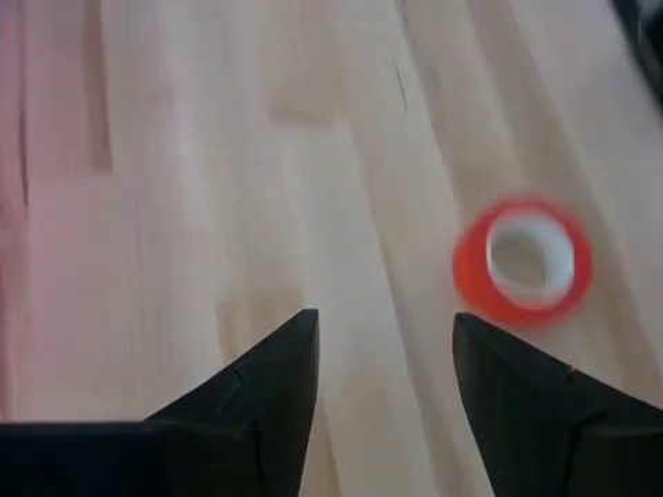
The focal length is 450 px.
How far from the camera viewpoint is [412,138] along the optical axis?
0.252m

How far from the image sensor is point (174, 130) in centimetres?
24.9

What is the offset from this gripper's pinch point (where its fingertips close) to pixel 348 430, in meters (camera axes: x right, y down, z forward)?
(-0.006, 0.065, 0.098)

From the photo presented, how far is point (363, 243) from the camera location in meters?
0.234

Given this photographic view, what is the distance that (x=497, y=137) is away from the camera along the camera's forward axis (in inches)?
10.01

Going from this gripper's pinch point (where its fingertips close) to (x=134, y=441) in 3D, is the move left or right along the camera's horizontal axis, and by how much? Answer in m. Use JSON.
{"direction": "left", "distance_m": 0.030}

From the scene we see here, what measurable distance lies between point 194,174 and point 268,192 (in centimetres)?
4.1

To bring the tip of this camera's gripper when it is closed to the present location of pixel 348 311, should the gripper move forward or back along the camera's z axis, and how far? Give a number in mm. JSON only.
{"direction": "forward", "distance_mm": 114}

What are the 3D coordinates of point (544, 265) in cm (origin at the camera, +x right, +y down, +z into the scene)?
(11.1, 0.9, 22.9)

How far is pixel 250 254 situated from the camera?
230 mm

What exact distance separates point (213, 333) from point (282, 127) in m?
0.118

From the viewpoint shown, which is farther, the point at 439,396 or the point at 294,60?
the point at 294,60

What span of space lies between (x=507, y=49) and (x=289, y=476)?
27.8cm

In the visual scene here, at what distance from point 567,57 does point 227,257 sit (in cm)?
23.8

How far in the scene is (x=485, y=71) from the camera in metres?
0.267

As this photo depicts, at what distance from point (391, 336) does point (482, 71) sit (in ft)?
0.554

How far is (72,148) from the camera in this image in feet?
0.802

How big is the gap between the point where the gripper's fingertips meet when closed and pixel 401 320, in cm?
11.7

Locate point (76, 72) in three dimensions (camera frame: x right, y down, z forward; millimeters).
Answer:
(-145, -100, 258)

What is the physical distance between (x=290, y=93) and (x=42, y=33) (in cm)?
14.9

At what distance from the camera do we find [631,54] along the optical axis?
0.274 metres

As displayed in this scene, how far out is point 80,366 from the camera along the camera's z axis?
0.212 m

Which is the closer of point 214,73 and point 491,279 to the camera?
point 491,279

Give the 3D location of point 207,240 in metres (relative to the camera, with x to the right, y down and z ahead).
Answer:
(-0.063, -0.004, 0.232)

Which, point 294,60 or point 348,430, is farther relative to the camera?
point 294,60
